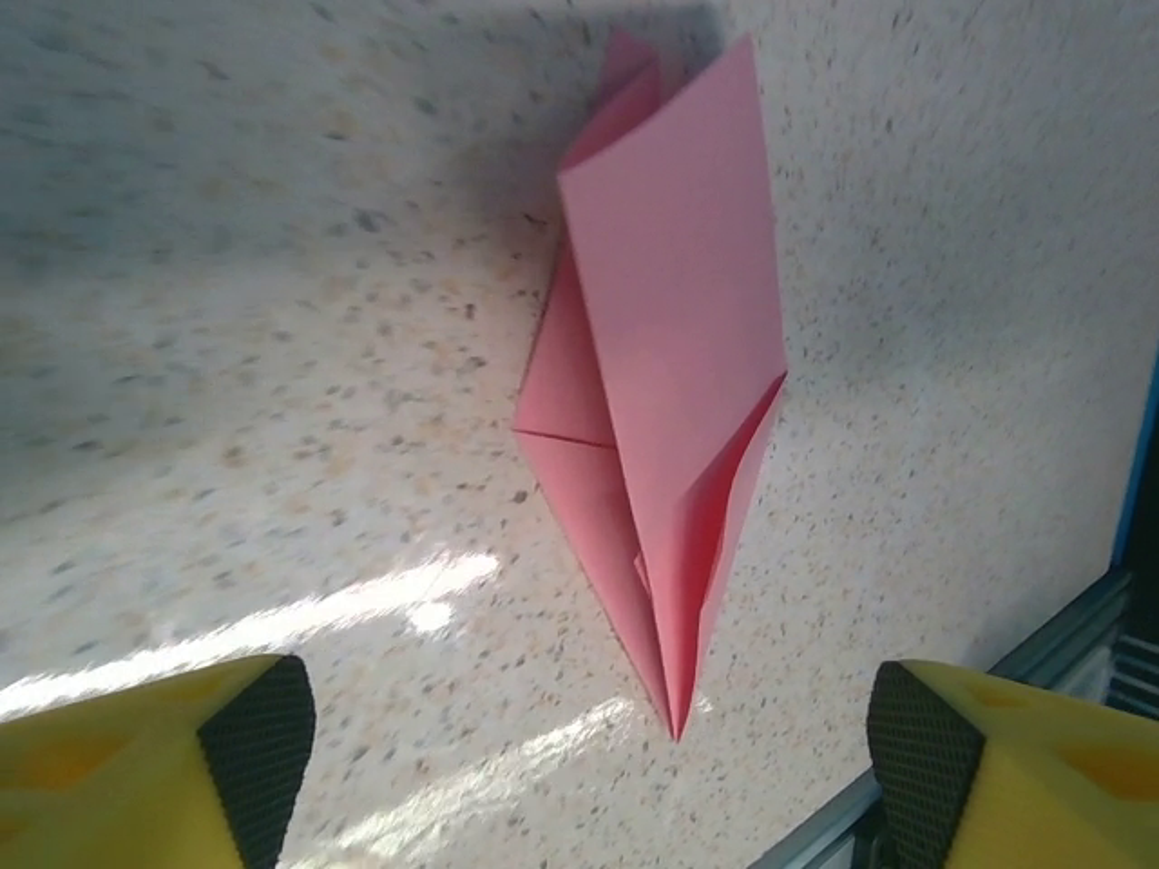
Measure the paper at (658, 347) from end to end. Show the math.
True span ≈ 14.6 cm
Edges: (609, 619), (710, 65)
Span in the image = sqrt((710 - 609)^2 + (619 - 65)^2) = 563 px
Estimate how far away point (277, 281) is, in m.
0.131
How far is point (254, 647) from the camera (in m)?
0.143
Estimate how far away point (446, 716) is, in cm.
17.7
